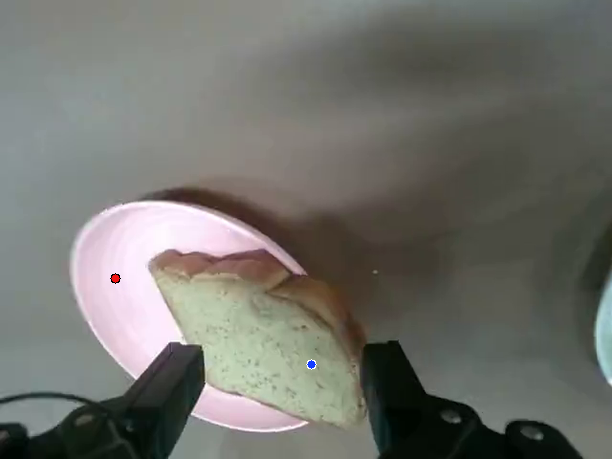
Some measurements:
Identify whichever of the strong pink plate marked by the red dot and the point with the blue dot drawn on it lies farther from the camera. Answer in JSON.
{"result": "strong pink plate marked by the red dot"}
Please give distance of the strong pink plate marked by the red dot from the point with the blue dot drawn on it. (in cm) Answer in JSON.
{"result_cm": 16.4}
